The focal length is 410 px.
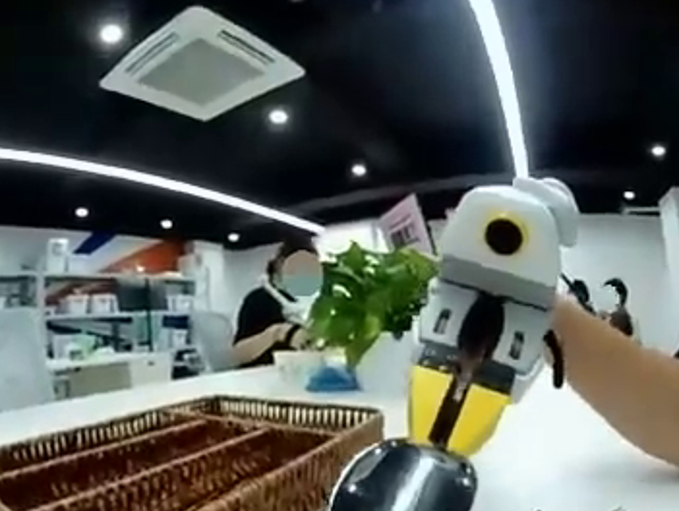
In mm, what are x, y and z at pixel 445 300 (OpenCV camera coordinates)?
(65, 25, 244)

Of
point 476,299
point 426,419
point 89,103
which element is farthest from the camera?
point 89,103

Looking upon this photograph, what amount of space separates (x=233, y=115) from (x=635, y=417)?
3.349 metres

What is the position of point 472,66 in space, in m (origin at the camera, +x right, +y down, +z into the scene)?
(0.975, -1.425, 2.652)

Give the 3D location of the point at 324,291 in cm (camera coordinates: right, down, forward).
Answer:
(-3.2, 7.4, 83.8)

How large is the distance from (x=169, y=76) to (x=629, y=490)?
269.1cm

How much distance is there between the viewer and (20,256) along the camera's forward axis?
373.5 cm

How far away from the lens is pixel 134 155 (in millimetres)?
3438

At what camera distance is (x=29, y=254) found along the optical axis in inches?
151.66

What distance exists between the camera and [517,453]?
37.5 cm

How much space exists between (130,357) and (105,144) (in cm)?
189.9

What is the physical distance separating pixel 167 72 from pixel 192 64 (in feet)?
0.536

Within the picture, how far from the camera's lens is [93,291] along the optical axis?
3.862m

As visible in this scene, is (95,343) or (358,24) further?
(95,343)

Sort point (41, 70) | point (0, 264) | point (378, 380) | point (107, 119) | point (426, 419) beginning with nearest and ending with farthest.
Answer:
point (426, 419), point (378, 380), point (41, 70), point (107, 119), point (0, 264)

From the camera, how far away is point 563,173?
4056mm

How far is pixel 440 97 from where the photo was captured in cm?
309.7

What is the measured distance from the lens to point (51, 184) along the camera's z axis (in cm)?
355.9

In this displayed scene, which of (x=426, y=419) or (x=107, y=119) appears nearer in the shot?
(x=426, y=419)

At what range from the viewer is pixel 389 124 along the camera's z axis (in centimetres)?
353.7

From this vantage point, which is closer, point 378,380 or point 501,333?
point 501,333

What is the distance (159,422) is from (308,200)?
4.864 m

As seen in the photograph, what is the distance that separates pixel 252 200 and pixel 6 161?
292.4 cm
